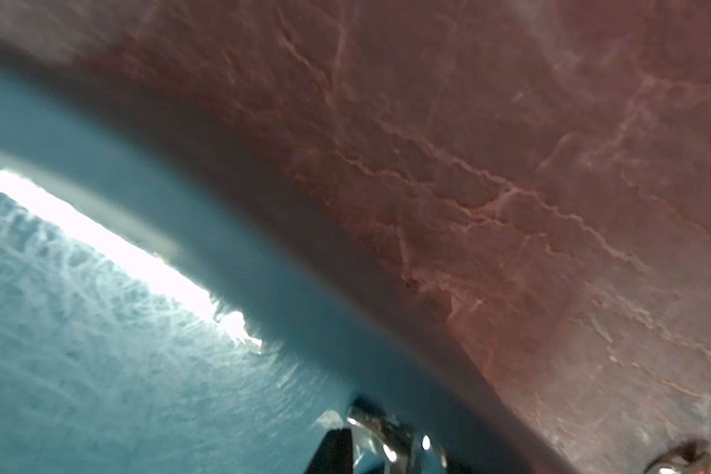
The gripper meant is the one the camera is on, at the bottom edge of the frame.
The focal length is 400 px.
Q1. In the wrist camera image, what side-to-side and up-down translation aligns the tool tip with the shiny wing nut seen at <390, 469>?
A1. 0.2 cm to the left; 2.3 cm down

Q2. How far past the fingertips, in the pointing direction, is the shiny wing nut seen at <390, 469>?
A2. Around 1.2 cm

